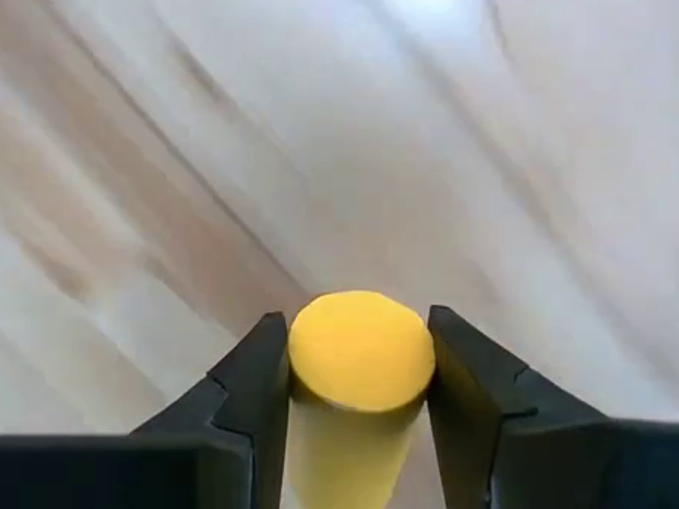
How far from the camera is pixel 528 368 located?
0.078m

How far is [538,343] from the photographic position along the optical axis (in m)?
0.170

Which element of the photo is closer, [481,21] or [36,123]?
[481,21]

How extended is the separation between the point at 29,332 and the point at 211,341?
81 mm

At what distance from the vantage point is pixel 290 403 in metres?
0.097

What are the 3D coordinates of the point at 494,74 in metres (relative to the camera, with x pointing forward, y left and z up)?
(0.144, -0.044, 0.052)

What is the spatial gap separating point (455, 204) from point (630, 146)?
50 mm

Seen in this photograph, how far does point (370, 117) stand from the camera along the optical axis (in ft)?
0.494

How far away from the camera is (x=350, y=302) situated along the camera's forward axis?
10.1cm

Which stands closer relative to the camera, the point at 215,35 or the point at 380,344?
the point at 380,344

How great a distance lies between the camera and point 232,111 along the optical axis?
15.4 centimetres

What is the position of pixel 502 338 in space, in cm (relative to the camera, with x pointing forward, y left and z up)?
(17.0, -5.4, -2.8)

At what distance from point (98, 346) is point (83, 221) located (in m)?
0.053

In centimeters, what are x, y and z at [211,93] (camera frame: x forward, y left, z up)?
(15.3, 4.1, 5.2)

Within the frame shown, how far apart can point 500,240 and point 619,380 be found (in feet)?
0.210

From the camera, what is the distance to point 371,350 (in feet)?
0.307

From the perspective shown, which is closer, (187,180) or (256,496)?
(256,496)

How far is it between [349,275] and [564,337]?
0.073 metres

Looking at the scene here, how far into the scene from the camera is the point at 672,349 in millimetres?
166

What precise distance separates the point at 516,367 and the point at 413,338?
0.021m

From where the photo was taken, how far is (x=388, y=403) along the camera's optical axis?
8.7cm

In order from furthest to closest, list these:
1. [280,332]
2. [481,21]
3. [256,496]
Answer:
[481,21]
[280,332]
[256,496]

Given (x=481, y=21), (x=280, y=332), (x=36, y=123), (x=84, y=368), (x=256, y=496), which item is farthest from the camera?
(x=84, y=368)
